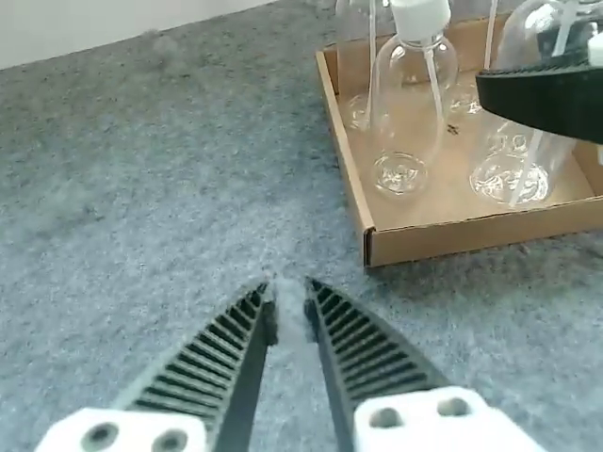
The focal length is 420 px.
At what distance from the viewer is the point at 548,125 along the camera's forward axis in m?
0.14

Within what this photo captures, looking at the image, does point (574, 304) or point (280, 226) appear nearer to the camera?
point (574, 304)

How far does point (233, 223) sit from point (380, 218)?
0.09 metres

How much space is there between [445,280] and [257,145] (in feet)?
0.51

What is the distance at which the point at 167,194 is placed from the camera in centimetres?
28.8

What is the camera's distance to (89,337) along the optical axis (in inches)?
9.35

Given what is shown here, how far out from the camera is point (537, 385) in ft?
0.66

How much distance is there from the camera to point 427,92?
20.8 cm

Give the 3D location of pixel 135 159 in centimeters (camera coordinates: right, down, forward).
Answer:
(-12.0, -4.7, 30.9)

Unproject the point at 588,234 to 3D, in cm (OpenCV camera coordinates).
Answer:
(16.1, 0.6, 23.9)

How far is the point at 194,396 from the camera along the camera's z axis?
8.5 cm

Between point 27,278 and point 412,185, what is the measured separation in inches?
9.67

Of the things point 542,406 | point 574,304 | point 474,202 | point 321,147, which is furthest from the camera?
point 321,147

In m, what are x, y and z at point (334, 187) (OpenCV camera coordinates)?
(0.022, -0.024, 0.276)

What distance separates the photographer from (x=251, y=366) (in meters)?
0.10

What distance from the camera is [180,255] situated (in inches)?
10.25

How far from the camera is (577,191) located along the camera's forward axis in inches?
9.93

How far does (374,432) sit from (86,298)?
0.23m

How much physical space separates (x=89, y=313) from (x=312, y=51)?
0.26 metres

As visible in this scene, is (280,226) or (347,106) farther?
(347,106)

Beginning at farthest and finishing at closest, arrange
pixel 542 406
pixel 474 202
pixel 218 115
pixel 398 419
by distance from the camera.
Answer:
1. pixel 218 115
2. pixel 474 202
3. pixel 542 406
4. pixel 398 419

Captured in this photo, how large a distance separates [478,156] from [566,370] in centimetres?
12.0

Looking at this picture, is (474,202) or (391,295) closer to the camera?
(391,295)
